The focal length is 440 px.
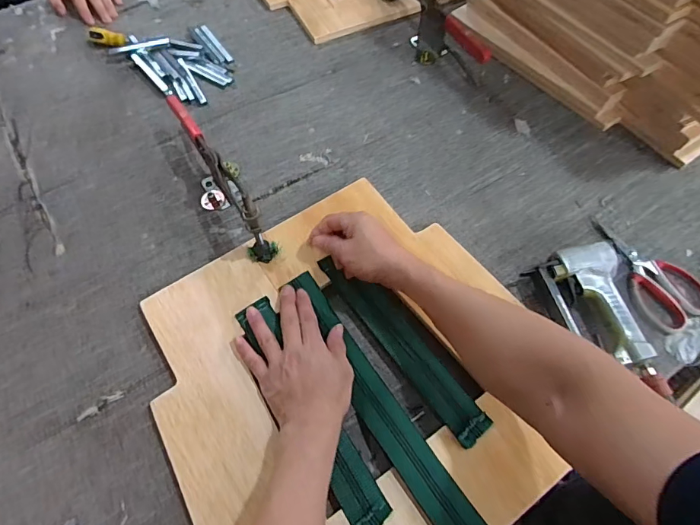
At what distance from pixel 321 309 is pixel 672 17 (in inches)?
24.24

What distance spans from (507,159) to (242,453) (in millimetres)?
581

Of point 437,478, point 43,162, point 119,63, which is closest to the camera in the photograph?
point 437,478

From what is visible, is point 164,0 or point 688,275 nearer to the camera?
point 688,275

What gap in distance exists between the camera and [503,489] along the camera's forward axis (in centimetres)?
49.6

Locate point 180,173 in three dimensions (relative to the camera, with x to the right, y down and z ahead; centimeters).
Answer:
(-26.9, -14.1, 70.5)

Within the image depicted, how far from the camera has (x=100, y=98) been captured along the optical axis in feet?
2.542

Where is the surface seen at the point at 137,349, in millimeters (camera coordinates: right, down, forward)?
(-277, 113, 584)

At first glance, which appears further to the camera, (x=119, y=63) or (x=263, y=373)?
(x=119, y=63)

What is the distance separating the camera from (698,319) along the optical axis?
58.4 cm

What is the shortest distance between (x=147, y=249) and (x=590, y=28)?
2.457ft

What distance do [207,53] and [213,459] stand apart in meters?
0.682

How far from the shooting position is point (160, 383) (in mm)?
562

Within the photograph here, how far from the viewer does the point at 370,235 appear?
0.537 meters

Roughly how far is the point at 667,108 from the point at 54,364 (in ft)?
3.082

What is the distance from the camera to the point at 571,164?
0.712 metres

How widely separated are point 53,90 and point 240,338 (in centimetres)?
59.6

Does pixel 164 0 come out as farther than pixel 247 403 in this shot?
Yes

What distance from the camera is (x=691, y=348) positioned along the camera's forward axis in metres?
0.569

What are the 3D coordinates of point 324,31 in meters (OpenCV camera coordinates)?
(-0.048, -0.442, 0.834)

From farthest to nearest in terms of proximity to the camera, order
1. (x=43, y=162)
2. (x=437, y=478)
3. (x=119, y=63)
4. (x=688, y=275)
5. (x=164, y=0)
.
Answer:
(x=164, y=0)
(x=119, y=63)
(x=43, y=162)
(x=688, y=275)
(x=437, y=478)

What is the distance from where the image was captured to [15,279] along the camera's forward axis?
2.027 feet

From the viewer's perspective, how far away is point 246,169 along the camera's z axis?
712 millimetres
